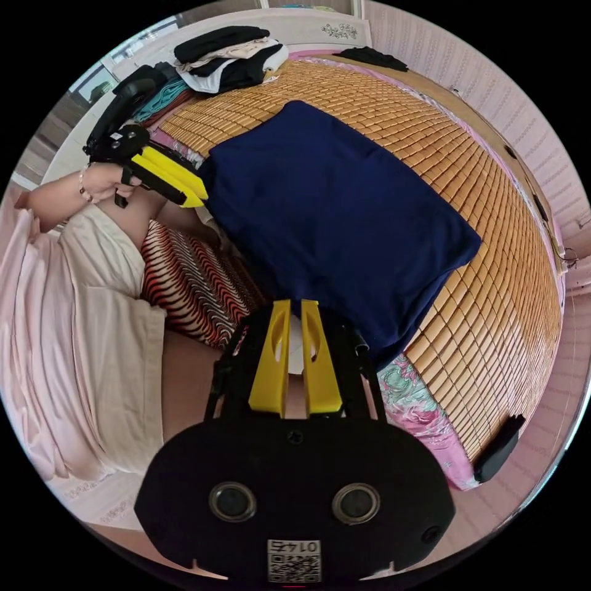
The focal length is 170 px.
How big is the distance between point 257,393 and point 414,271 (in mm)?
240

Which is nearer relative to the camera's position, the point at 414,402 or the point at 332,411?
the point at 332,411

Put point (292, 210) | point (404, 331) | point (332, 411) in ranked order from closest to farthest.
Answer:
point (332, 411) < point (404, 331) < point (292, 210)

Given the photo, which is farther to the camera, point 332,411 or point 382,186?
point 382,186

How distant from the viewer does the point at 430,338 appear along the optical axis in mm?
199

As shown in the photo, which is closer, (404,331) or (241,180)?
(404,331)

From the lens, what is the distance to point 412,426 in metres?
0.218

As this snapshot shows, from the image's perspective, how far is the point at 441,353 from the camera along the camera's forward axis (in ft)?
0.644

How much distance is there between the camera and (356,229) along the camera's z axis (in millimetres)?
219

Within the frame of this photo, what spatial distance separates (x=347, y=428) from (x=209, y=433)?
0.045 meters

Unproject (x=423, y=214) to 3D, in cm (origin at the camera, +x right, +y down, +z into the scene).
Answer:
(20.2, -13.8, 21.1)

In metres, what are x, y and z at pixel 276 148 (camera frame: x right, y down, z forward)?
(-0.037, -0.278, 0.240)

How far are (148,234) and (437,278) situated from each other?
1.694ft

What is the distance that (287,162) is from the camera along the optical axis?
0.235 m

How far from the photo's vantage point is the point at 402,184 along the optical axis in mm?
218

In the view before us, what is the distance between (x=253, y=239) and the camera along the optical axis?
0.255 metres

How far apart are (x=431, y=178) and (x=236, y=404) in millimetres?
428

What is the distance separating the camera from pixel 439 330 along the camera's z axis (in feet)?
0.653

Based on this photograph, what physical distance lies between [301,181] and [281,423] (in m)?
0.289

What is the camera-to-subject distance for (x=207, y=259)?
0.385m

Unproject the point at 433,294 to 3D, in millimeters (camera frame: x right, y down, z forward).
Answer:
(187, -9, 194)

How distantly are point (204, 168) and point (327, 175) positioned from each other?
25.0 centimetres

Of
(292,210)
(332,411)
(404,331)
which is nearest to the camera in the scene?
(332,411)
